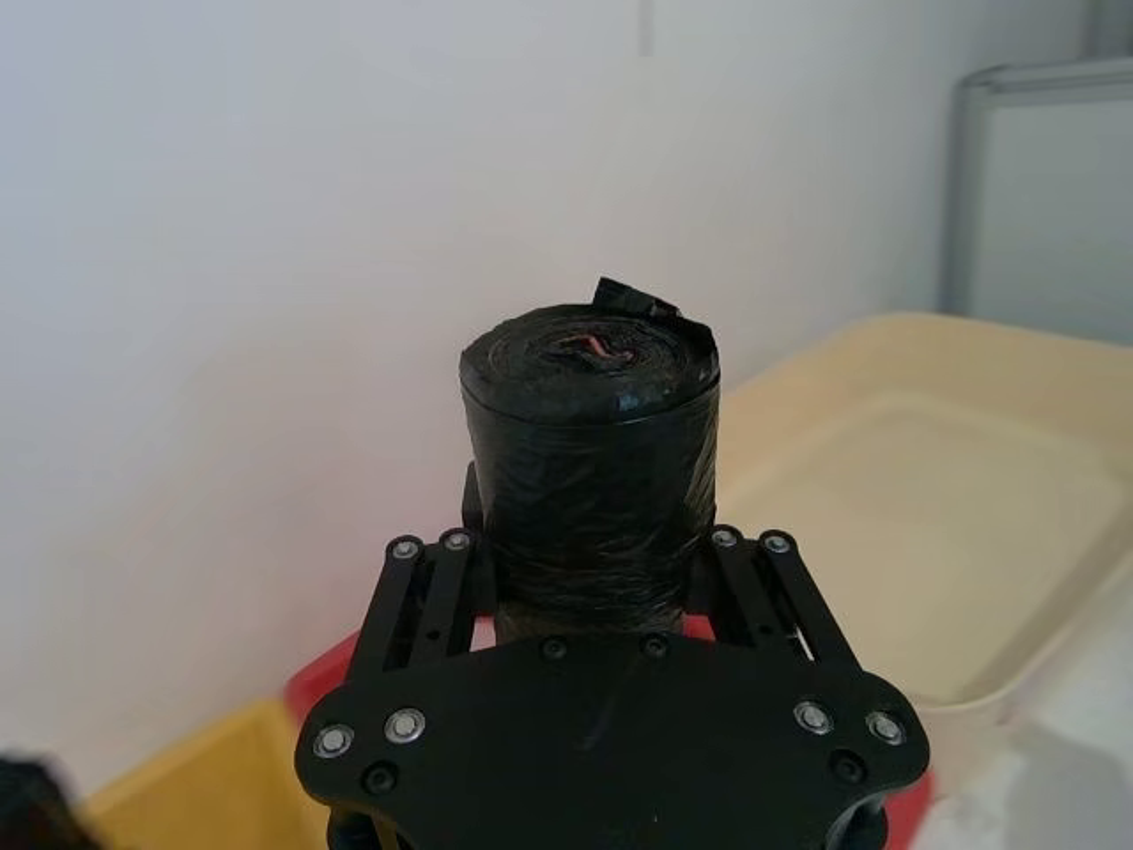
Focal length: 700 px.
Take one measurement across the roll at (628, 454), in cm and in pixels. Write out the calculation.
Real span ≈ 5.2 cm
Endpoints: (473, 463), (715, 449)
Span in the image = √((715 - 473)² + (463 - 449)²) = 242 px
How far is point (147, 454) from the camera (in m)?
0.335
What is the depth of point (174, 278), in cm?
32.5
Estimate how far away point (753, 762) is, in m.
0.100
